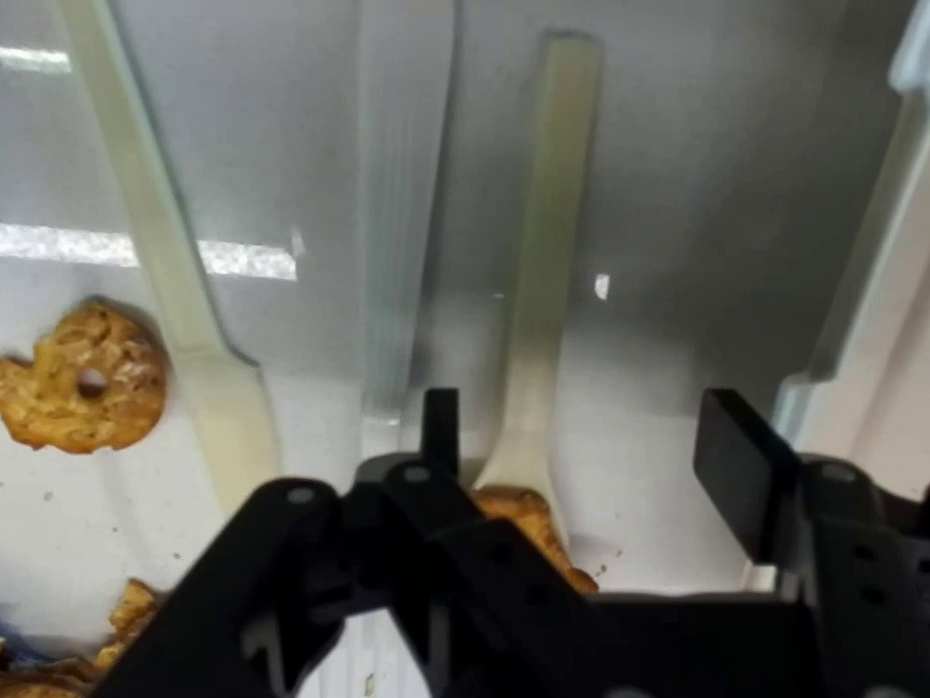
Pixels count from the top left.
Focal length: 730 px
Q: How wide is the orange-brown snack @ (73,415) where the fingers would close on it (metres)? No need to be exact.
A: It measures about 0.03 metres.
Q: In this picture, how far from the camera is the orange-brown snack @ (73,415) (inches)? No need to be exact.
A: About 6 inches from the camera.
